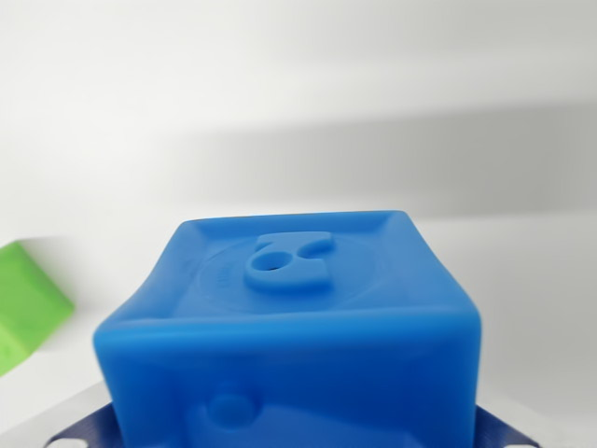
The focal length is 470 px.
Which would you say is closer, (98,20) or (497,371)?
(98,20)

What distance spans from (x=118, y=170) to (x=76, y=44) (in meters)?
0.069

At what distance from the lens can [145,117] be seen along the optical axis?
0.265 m

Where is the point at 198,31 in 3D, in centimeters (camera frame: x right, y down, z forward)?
(-5.7, -10.3, 25.2)

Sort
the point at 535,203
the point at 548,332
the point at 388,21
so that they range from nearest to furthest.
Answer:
the point at 388,21 < the point at 535,203 < the point at 548,332

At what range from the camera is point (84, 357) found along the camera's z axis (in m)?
0.309

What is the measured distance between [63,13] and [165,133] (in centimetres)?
7.9

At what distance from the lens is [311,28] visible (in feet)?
0.824

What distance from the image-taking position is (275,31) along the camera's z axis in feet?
0.826

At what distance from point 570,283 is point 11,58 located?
1.137 feet

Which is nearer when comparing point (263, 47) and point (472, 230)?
point (263, 47)

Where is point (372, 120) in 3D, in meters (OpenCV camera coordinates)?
(0.038, -0.059, 0.264)

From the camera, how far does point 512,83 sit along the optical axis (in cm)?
25.8

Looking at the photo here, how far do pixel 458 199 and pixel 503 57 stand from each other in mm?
80

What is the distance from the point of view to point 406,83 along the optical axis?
25.9 cm

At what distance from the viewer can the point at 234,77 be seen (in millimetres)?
259

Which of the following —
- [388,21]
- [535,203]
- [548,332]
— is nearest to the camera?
[388,21]

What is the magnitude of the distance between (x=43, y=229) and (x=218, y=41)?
0.500ft

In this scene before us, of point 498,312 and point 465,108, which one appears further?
point 498,312

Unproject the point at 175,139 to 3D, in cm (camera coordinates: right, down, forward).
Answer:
(-7.3, -4.9, 26.8)

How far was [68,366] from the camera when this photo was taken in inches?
12.24

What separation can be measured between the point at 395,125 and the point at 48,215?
21.0 centimetres

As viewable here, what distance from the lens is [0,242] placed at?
0.287m
